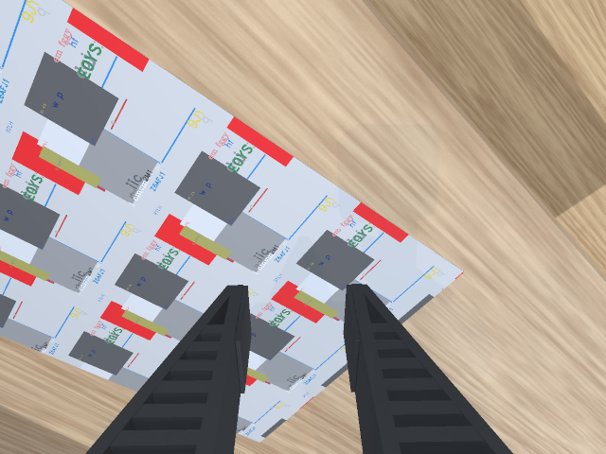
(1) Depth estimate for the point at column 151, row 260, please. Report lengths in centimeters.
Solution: Depth: 24.6 cm.
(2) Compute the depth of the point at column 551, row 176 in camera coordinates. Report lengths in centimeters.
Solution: Roughly 93.5 cm from the viewpoint.
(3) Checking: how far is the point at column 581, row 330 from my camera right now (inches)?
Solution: 10.7 in, roughly.
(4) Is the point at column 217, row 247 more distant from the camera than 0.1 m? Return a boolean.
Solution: true
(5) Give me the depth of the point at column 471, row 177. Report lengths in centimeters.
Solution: The camera is 21.6 cm from the point at column 471, row 177.
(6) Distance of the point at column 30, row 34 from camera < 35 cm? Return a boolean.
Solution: true
